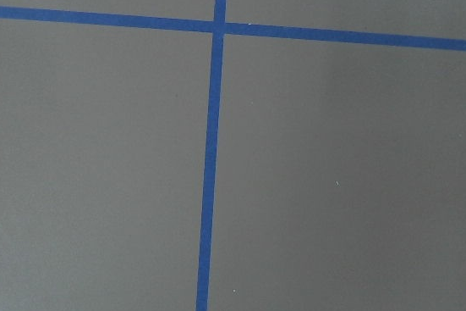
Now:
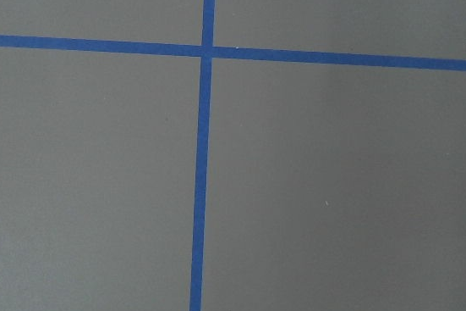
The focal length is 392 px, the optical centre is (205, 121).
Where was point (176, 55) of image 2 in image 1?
[187, 31]
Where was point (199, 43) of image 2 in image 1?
[211, 19]
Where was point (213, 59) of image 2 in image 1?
[225, 36]
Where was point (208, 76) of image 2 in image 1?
[220, 53]
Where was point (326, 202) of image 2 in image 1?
[337, 182]
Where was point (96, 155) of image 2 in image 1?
[106, 131]
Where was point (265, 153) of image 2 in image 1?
[275, 132]
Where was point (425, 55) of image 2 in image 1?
[439, 35]
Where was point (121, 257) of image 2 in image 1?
[129, 234]
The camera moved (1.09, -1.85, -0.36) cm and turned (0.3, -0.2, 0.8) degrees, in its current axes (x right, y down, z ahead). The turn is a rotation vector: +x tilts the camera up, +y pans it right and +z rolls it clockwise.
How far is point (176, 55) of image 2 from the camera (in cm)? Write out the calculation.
Match in image 1: (187, 31)
Lens distortion: small
Corrected for the turn = (187, 31) rotated by (-0.3, 0.2, -0.8) degrees = (187, 33)
Shift in y = 33 - 55 = -22 px
Pixels from centre = 33 - 121 = -88 px
Depth = (focal length * move down - pixels from centre * move ahead) / shift = (392 * (-1.85) - (-88) * (-0.36)) / (-22) = (-725.2 - 31.68) / (-22) = -756.88 / (-22) = 34.4 cm
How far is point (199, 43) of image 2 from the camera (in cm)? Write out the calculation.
Match in image 1: (211, 19)
Lens distortion: small
Corrected for the turn = (211, 19) rotated by (-0.3, 0.2, -0.8) degrees = (211, 21)
Shift in y = 21 - 43 = -22 px
Pixels from centre = 21 - 121 = -100 px
Depth = (focal length * move down - pixels from centre * move ahead) / shift = (392 * (-1.85) - (-100) * (-0.36)) / (-22) = (-725.2 - 36) / (-22) = -761.2 / (-22) = 34.6 cm
